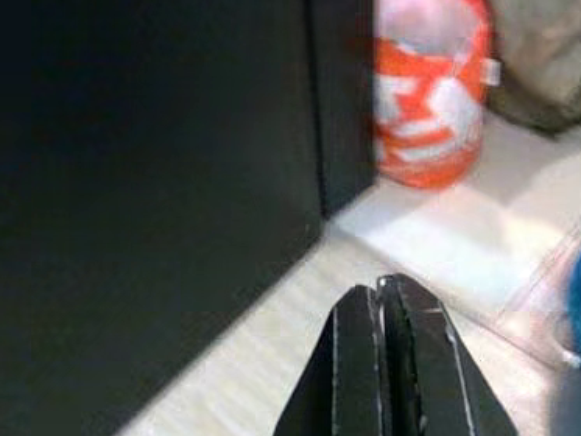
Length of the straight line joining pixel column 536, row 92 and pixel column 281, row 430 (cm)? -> 113.5
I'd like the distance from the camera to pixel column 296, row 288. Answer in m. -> 1.062
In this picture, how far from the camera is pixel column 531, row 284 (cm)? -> 101.7
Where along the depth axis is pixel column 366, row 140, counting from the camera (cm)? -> 111.7
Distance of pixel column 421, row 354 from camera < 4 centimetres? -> Nope
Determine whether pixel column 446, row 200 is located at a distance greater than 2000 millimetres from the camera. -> Nope
